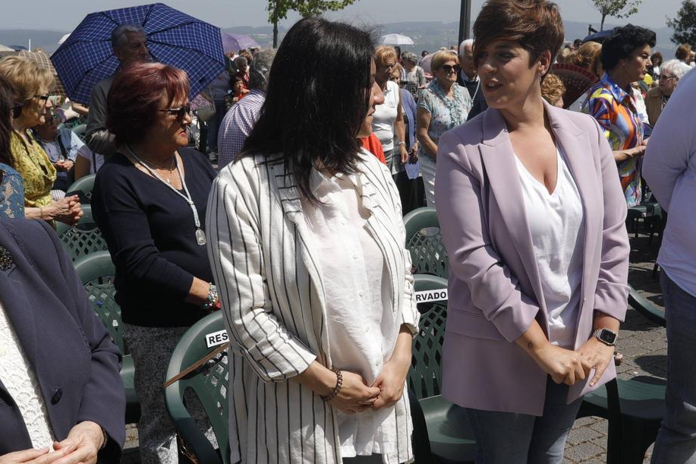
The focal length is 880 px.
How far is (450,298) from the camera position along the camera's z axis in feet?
9.69

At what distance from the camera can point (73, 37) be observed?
6.97 m

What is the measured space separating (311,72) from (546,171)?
0.91 meters

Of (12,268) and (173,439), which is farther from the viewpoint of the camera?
(173,439)

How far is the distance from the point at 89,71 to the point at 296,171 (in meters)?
4.65

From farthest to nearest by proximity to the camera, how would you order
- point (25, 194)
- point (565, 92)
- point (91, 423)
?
1. point (565, 92)
2. point (25, 194)
3. point (91, 423)

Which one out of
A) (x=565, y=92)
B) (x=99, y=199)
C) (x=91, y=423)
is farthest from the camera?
(x=565, y=92)

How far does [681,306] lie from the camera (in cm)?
322

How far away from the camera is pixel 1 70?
15.2 ft

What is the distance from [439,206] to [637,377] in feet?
5.98

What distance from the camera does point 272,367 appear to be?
2.34 m

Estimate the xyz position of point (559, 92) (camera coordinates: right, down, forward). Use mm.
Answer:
(1409, -921, 5877)

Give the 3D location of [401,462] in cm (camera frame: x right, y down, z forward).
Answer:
(16, 69, 257)

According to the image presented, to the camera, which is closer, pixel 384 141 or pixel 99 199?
pixel 99 199

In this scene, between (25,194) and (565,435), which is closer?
(565,435)

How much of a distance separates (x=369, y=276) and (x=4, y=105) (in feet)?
6.82

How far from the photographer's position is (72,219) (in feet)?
14.6

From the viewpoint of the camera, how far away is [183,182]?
3540 millimetres

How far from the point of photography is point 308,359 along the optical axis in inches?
92.6

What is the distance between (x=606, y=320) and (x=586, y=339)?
121mm

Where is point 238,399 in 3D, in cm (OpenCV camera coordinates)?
(-31, 48, 250)

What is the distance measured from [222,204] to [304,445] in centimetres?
70

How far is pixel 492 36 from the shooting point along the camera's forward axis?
282 centimetres
